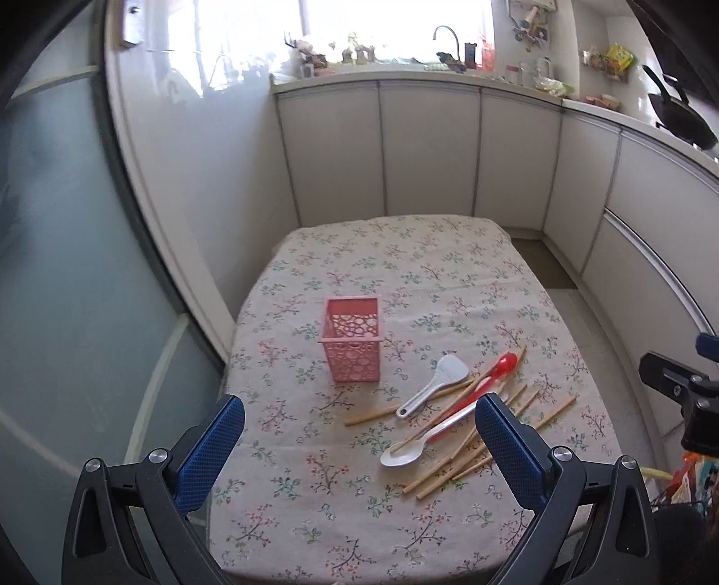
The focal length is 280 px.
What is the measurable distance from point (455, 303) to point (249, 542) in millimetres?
511

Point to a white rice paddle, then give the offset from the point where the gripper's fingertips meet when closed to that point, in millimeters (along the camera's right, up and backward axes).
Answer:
(433, 384), offset (104, -62, -247)

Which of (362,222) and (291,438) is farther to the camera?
(362,222)

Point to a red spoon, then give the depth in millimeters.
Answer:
(487, 378), 371 millimeters

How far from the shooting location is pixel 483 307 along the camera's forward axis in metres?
0.48

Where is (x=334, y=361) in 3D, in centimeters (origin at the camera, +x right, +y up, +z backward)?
(-3.5, -6.0, -36.5)

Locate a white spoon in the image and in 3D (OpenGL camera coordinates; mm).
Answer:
(401, 455), at (50, -171, -310)

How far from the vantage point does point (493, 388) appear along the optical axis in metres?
0.36

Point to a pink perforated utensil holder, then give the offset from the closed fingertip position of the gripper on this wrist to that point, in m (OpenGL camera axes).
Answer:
(353, 343), offset (-0.009, 0.003, -0.199)

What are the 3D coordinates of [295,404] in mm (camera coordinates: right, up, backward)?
(-94, -125, -376)

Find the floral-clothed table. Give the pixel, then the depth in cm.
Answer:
(404, 269), 58.6 cm

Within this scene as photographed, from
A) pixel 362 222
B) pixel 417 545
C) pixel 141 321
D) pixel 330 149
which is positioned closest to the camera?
pixel 417 545

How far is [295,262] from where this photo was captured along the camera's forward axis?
627 millimetres

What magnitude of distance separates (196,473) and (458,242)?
69.0cm

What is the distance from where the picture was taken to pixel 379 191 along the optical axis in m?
1.11

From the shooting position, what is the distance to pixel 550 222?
1.07 meters

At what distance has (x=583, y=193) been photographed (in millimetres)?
764

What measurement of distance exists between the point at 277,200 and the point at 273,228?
0.13 m

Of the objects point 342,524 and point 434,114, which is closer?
point 342,524

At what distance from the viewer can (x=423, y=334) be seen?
45.0 cm

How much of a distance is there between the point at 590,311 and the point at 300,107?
1442mm

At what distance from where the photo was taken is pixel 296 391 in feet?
1.28
